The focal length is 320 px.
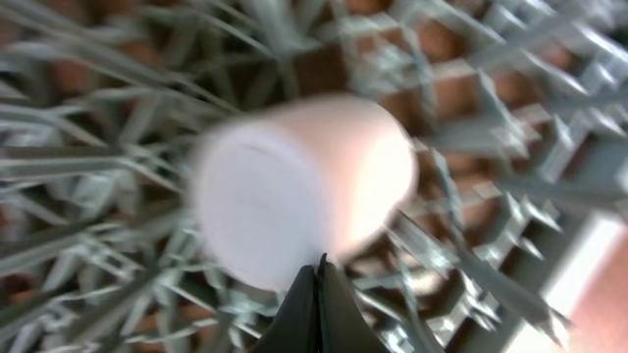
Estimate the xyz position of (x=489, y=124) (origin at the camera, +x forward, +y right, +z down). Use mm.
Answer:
(128, 72, -21)

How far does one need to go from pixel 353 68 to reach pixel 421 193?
9.1cm

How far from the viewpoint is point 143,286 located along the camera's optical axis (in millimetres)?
174

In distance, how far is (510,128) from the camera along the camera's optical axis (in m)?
0.113

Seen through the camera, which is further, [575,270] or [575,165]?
[575,165]

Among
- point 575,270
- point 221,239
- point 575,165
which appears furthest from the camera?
point 575,165

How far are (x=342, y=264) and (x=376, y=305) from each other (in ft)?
0.108

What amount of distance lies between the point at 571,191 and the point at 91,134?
25.8cm

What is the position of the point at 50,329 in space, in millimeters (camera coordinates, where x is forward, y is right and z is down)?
(197, -163, 97)

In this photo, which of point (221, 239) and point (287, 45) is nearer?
point (221, 239)

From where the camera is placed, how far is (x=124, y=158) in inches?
7.35

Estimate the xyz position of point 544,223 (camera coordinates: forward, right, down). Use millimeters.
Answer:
(198, 146, 30)

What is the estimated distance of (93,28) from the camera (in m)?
0.185

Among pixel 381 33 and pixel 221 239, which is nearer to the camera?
pixel 221 239

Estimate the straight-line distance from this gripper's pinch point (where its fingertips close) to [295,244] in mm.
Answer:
14

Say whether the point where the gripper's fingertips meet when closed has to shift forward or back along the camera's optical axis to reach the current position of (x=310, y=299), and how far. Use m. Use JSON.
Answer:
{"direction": "back", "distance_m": 0.020}

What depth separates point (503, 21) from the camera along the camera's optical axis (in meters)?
0.183

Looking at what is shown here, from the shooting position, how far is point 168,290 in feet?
0.650

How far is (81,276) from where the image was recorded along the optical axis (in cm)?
19.9

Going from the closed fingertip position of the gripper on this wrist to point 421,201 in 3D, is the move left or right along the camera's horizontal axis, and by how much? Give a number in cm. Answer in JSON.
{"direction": "right", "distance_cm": 7.1}

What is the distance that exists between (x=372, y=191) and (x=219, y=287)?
0.432 ft

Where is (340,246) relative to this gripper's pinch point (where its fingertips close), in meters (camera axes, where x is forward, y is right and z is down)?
(0.003, 0.009, -0.013)

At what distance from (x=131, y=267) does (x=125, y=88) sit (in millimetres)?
109

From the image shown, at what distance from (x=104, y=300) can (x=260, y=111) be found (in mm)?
128

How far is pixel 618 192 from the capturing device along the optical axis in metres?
0.124

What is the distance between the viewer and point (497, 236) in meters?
0.198

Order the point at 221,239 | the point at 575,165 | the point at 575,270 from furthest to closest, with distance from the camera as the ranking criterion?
the point at 575,165 > the point at 575,270 > the point at 221,239
